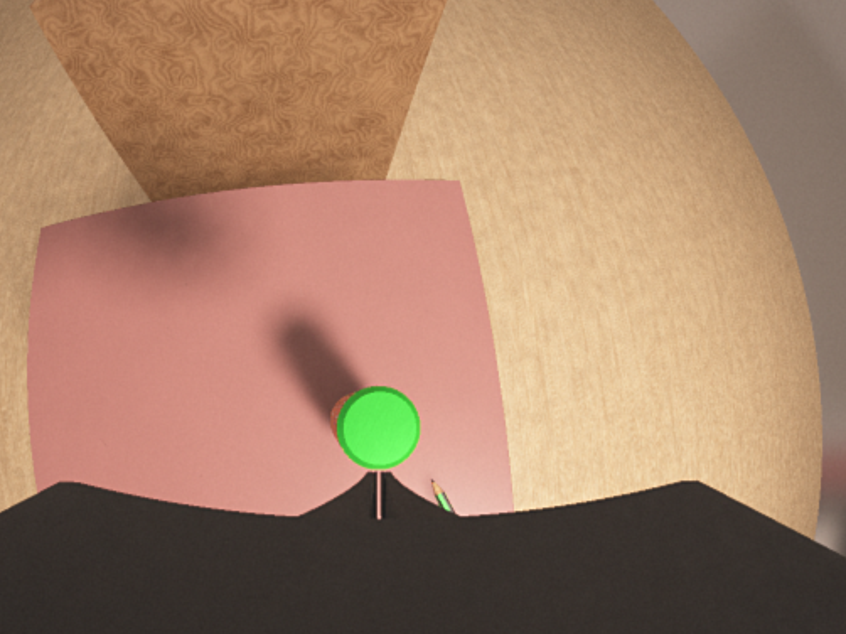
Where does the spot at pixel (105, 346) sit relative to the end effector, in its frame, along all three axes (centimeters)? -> left 28.5 centimetres, up 2.8 centimetres, forward 21.9 centimetres
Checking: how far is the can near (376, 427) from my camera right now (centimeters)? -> about 22.8 centimetres
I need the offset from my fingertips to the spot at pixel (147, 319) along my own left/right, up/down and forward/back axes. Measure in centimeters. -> left 23.6 centimetres, up 5.6 centimetres, forward 23.3 centimetres
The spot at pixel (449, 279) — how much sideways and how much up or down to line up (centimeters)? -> right 7.5 centimetres, up 9.7 centimetres
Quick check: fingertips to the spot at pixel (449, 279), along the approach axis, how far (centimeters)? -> about 29.4 centimetres
